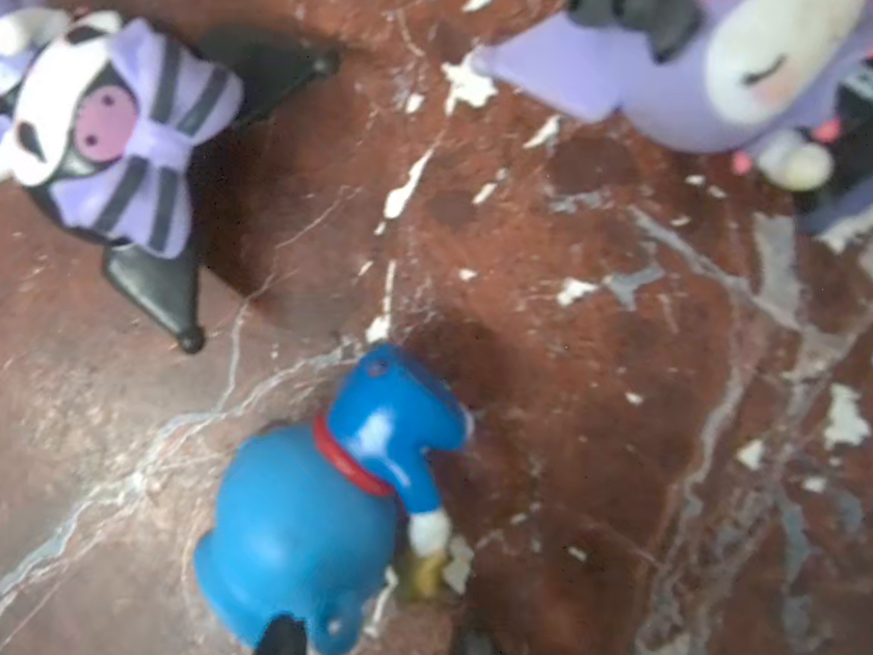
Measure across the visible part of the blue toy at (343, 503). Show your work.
Physical size ≈ 4.6 cm
Edges: (221, 618), (456, 399)
Apparent size = √((456 - 221)² + (618 - 399)²) = 321 px
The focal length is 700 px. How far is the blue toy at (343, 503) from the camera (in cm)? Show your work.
Distance = focal length · physical size / apparent size = 700 · 4.6 / 321 = 10.0 cm
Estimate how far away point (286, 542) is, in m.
0.102
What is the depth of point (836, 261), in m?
0.117
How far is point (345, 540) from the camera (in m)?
0.104
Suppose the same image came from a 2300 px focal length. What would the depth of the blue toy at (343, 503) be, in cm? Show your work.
Distance = focal length · physical size / apparent size = 2300 · 4.6 / 321 = 33.0 cm
